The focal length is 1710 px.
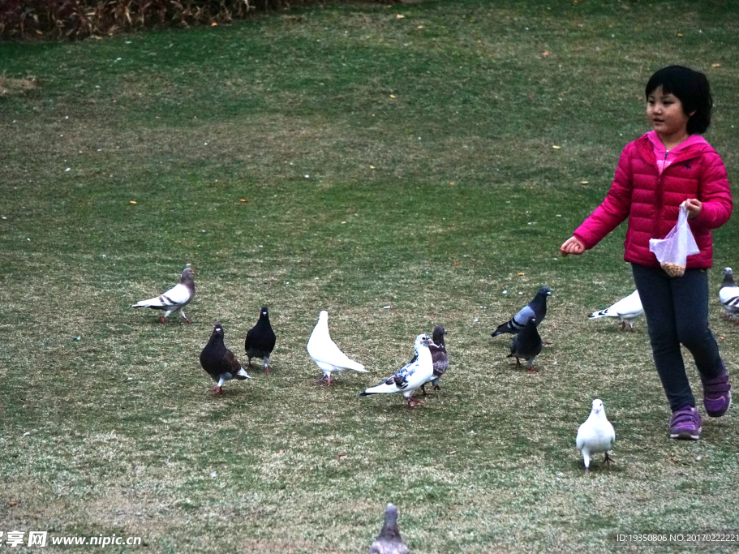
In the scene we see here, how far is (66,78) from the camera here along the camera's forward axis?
27953 mm

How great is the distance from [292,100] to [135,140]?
11.2 feet

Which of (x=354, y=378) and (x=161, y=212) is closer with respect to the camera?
(x=354, y=378)

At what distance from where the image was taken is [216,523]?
24.6 ft

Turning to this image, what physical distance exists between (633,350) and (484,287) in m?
3.42

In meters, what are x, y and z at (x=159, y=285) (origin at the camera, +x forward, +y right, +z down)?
(15.49, -1.90, 0.07)

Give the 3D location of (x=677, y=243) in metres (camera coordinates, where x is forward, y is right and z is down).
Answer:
(8.13, 1.46, -0.16)

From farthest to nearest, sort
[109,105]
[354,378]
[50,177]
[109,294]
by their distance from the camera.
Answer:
1. [109,105]
2. [50,177]
3. [109,294]
4. [354,378]

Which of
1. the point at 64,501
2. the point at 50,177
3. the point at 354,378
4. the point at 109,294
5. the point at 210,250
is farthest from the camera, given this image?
the point at 50,177

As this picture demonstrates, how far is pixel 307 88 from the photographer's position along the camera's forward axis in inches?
1089

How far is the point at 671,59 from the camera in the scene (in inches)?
1159

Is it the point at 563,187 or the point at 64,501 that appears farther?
the point at 563,187

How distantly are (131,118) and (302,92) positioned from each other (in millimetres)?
3024

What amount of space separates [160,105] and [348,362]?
53.0 ft

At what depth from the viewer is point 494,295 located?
606 inches

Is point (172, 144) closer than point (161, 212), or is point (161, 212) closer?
point (161, 212)

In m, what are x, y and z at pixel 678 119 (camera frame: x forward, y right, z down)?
(8.41, 1.52, -0.77)

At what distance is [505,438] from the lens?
9462mm

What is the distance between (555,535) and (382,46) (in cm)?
2304

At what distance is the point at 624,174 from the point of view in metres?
8.85

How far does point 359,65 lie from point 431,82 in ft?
4.77

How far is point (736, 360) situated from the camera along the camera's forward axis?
1205 cm

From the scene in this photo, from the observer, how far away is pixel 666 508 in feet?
25.2
